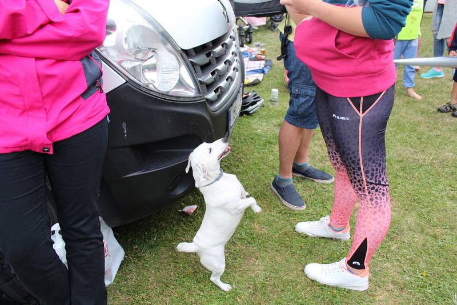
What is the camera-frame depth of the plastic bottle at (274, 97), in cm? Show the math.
Edges: (274, 88), (274, 106)
Actual span parallel to the image plane: about 22.8 cm
Span in the image = 106 - 88 = 18 px
Focal length: about 380 px
Distance = focal length * actual span / span in the image = 380 * 22.8 / 18 = 481.3 cm
